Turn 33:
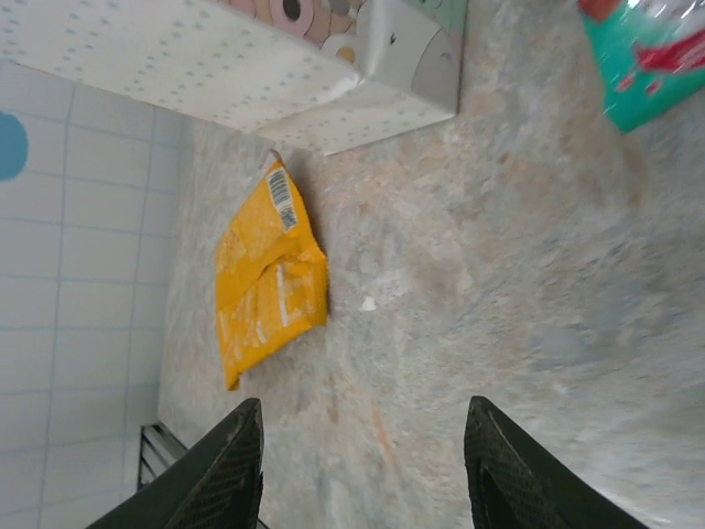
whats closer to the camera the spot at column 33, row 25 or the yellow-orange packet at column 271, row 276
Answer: The spot at column 33, row 25
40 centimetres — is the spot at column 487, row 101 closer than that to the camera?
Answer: Yes
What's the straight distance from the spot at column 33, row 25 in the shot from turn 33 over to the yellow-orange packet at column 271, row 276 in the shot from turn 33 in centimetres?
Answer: Around 18.0 centimetres
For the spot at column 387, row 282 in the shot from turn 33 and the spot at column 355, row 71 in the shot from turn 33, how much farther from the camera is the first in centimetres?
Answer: Around 6.5 centimetres
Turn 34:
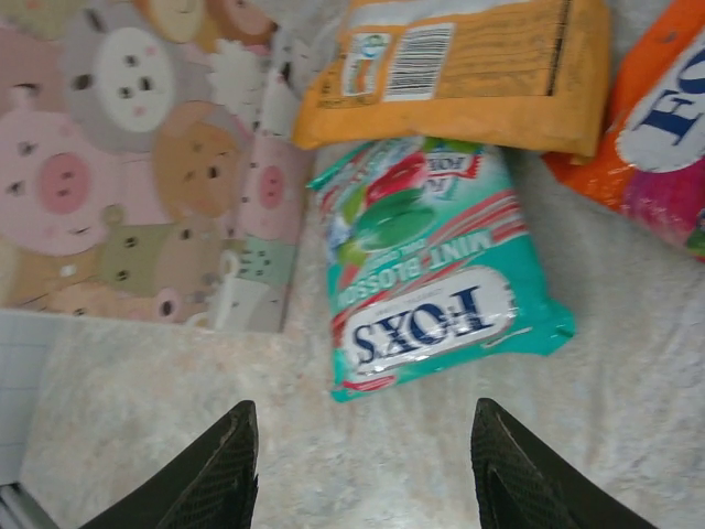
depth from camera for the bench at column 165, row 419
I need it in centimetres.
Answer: Around 38.9 centimetres
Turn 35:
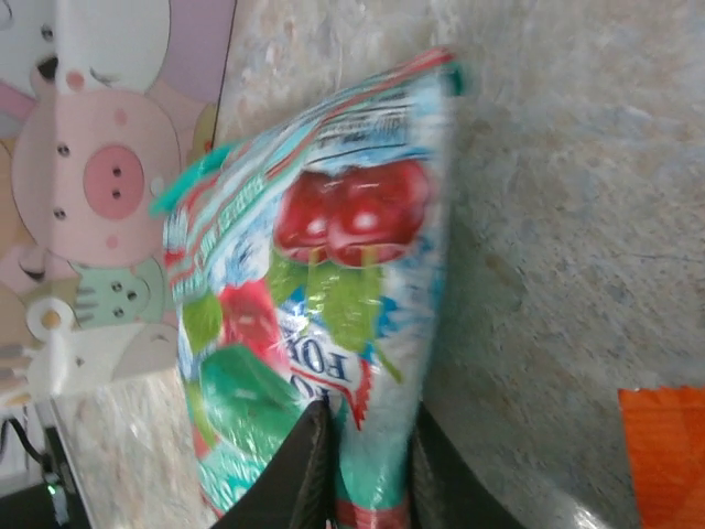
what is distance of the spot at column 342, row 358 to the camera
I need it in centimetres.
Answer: Around 8.0 centimetres
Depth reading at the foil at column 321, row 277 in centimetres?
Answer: Around 8.2 centimetres
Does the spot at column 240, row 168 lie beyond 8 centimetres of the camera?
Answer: Yes
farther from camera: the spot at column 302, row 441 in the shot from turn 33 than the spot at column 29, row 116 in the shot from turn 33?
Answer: No
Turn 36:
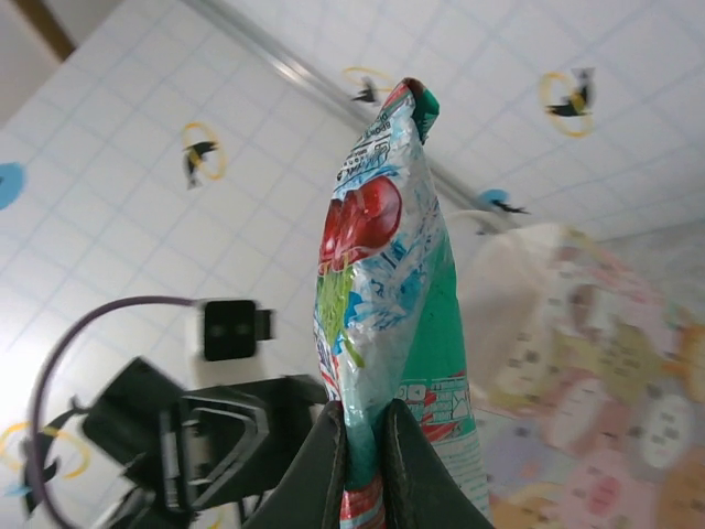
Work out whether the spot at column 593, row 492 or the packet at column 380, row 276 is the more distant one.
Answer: The spot at column 593, row 492
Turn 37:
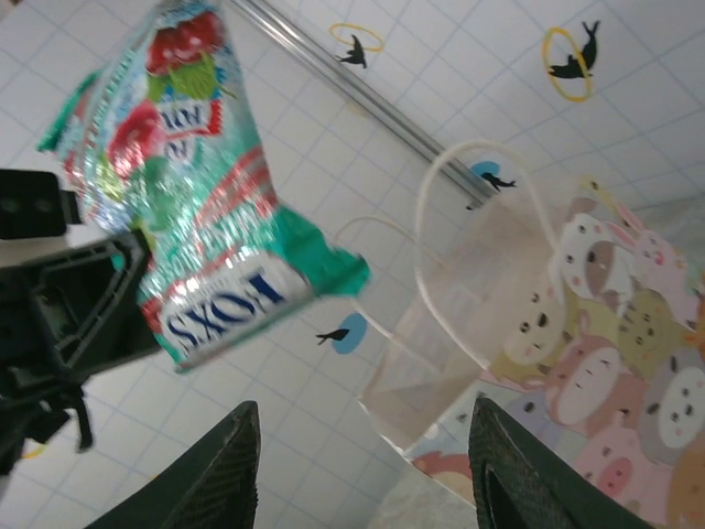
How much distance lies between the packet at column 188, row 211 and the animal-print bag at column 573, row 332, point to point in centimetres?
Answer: Around 20.4 centimetres
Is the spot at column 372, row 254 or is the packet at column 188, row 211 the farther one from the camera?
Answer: The spot at column 372, row 254
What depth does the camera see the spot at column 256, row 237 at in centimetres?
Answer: Around 16.7 centimetres
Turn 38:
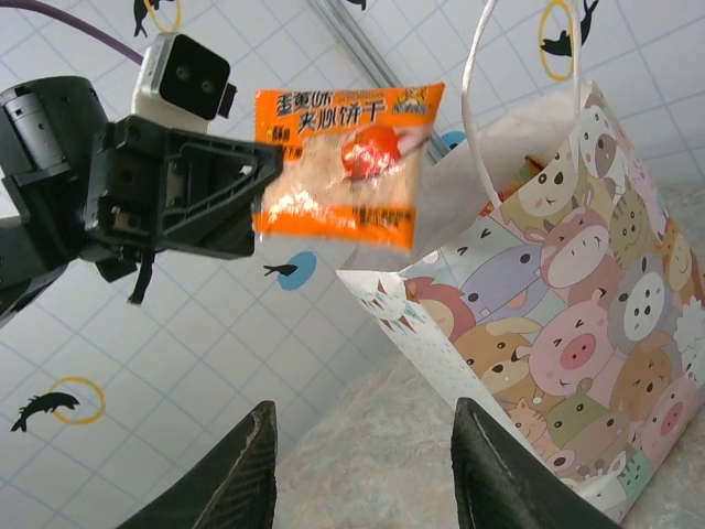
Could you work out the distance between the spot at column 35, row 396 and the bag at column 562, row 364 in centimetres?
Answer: Around 69.7 centimetres
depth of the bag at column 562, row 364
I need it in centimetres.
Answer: Around 27.1 centimetres
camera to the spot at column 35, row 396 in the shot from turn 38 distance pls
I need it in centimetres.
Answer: Around 61.5 centimetres
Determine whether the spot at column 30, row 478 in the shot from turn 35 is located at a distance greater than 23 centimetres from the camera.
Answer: Yes
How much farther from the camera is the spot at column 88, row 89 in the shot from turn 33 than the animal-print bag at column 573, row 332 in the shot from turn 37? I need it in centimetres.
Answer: 35.0 centimetres
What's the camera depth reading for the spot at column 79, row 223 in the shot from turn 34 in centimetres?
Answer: Around 20.0 centimetres
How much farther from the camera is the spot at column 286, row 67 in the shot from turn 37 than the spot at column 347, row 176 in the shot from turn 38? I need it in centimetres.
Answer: 58.7 centimetres
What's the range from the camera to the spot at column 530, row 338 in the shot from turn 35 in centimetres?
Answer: Around 8.9 centimetres
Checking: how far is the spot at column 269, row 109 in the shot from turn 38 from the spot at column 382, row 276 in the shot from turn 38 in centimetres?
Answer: Around 11.4 centimetres
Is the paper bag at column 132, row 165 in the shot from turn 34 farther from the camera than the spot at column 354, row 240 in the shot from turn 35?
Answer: Yes
